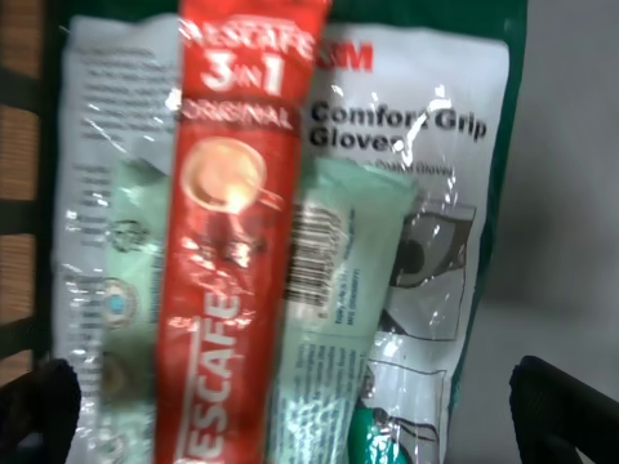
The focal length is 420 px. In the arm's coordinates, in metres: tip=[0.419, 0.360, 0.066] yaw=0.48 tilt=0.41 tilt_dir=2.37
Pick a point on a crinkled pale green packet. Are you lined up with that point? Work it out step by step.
Crinkled pale green packet: pixel (355, 197)
Where the gripper would land: (294, 376)
Gap right in the picture ≈ 0.014 m
Gap up in the picture ≈ 0.041 m
Picture right, in the arm's axes = (cos(yaw), sin(yaw)) = (cos(0.48), sin(0.48)) = (0.887, 0.462)
Picture up, in the arm's axes = (-sin(yaw), cos(yaw)) = (-0.462, 0.887)
Move = gap right × picture right + gap up × picture up = 0.014 × (0.887, 0.462) + 0.041 × (-0.462, 0.887) = (-0.007, 0.043) m
Target = tip + move = (0.419, 0.360) + (-0.007, 0.043) = (0.412, 0.403) m
Length of the move = √((-0.007)² + 0.043²) = 0.044 m
Lined up (within 0.02 m)? 0.044 ≥ 0.02, so no
